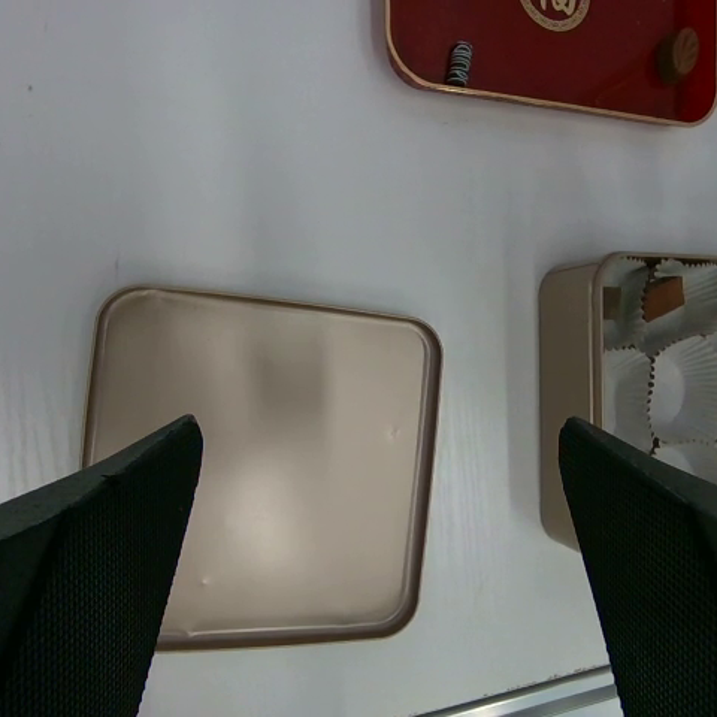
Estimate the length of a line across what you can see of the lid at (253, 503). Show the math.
True span ≈ 19.0 cm
Endpoints: (241, 647), (271, 300)
Span in the image = √((271 − 241)² + (647 − 300)²) = 348 px
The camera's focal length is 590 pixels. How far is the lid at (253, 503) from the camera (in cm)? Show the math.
Depth = focal length × true span / span in the image = 590 × 19.0 / 348 = 32.2 cm
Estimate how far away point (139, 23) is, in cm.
29.8
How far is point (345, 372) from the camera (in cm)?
33.5
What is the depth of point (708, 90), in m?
0.398
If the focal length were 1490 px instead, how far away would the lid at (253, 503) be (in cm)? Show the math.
Depth = focal length × true span / span in the image = 1490 × 19.0 / 348 = 81.4 cm
